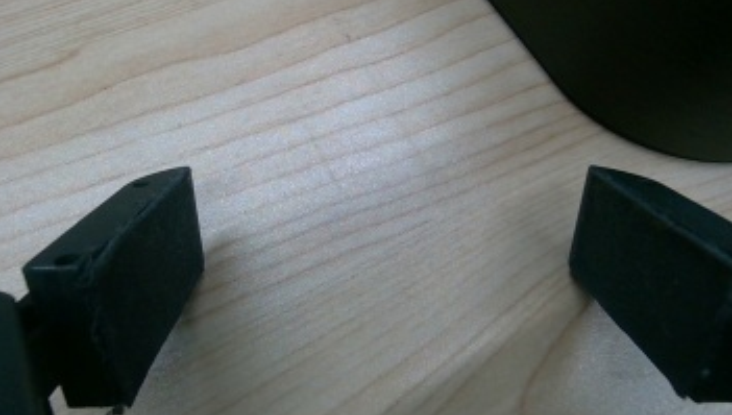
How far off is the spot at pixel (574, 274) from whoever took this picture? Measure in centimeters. 9.9cm
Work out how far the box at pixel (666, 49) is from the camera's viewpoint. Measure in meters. 0.092m
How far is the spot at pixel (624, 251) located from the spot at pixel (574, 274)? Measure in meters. 0.022m
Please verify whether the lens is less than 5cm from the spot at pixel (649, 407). no
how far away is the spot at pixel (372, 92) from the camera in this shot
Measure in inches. 4.7in
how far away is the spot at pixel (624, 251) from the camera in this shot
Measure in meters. 0.079m
